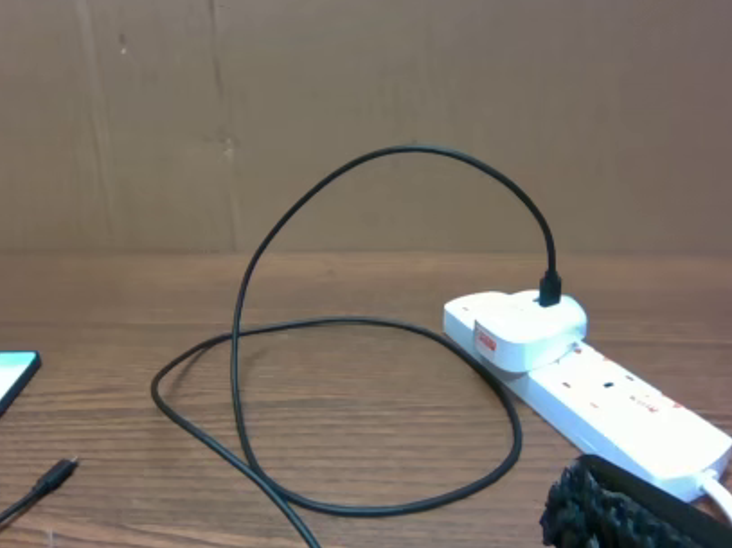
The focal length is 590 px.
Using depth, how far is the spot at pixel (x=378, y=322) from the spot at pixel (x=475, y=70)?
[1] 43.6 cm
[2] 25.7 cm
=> [2]
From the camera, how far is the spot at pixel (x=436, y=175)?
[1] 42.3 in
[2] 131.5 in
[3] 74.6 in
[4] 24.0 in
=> [4]
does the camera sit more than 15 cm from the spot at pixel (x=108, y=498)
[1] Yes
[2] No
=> [1]
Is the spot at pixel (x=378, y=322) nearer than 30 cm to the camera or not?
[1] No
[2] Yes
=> [1]
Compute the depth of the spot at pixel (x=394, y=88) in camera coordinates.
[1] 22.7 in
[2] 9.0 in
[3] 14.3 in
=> [1]
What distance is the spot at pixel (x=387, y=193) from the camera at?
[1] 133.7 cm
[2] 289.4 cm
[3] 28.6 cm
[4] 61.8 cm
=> [4]
